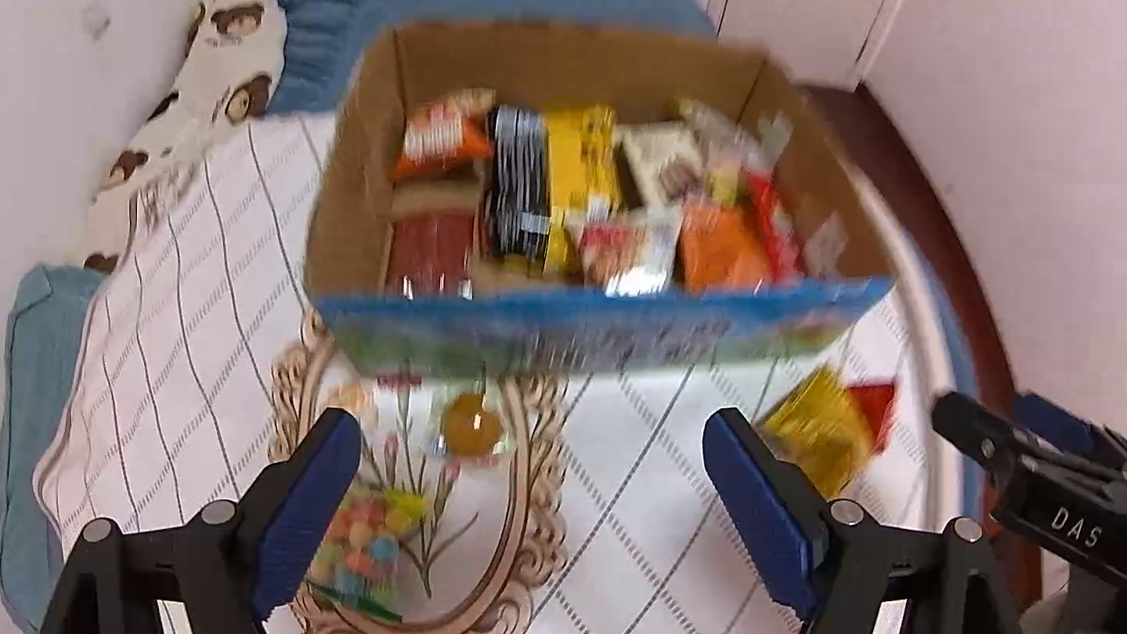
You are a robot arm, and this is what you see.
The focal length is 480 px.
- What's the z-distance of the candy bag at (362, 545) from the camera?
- ~24.5 cm
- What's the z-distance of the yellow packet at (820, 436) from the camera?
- ~24.9 cm
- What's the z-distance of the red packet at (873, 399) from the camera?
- ~26.6 cm
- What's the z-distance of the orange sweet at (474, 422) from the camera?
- ~28.2 cm
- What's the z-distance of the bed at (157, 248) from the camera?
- ~36.7 cm
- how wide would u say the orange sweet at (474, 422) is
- ~3.9 cm
